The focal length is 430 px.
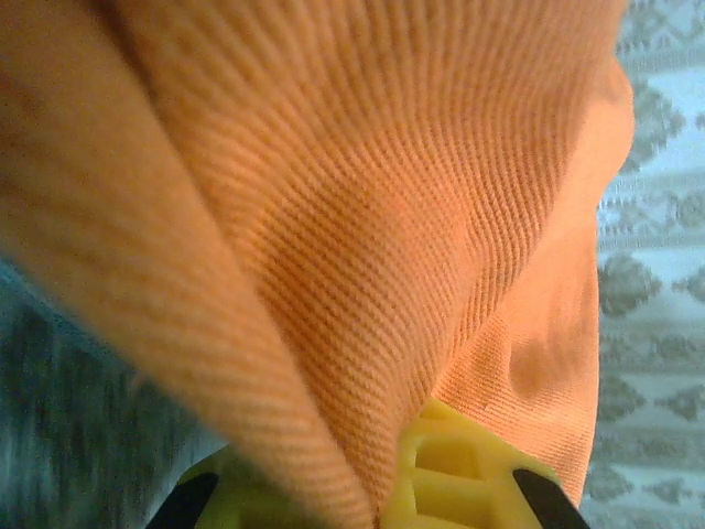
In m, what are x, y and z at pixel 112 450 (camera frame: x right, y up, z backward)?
(-0.044, -0.034, -0.077)

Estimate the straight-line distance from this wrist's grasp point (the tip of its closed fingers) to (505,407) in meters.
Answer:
0.042

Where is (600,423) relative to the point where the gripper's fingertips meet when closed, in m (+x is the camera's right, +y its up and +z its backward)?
(0.266, -0.139, -0.372)

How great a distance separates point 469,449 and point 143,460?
2.43 inches

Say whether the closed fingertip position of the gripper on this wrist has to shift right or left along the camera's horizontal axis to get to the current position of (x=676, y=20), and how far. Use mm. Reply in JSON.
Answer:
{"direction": "right", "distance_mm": 212}

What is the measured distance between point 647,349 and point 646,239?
12.0 cm

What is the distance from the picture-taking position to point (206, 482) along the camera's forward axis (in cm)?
6.2

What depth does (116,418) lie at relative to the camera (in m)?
0.078

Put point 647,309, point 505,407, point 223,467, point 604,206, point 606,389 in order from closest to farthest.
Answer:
point 223,467
point 505,407
point 604,206
point 647,309
point 606,389

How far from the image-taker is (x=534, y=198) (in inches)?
3.01

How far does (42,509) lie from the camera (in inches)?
2.62

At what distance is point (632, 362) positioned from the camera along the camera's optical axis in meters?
0.418

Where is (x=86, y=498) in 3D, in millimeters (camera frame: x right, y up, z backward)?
(-46, -40, -73)

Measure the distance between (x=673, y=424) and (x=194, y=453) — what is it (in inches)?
20.49

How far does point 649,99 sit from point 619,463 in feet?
1.314

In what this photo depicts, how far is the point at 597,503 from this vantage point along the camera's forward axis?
0.529 m

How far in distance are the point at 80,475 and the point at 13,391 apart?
0.065 feet

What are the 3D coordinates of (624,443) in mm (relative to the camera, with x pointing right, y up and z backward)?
(297, -198, -471)

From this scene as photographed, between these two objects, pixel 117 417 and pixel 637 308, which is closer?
pixel 117 417

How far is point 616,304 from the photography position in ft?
1.288

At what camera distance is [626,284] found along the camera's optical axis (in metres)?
0.381

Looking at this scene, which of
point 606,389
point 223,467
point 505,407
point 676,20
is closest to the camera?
point 223,467

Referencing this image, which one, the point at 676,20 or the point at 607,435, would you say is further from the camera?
the point at 607,435

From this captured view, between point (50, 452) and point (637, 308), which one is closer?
point (50, 452)

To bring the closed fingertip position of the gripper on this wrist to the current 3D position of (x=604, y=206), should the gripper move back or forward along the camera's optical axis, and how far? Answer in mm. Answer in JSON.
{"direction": "forward", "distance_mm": 260}

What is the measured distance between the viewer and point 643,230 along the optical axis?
1.162 feet
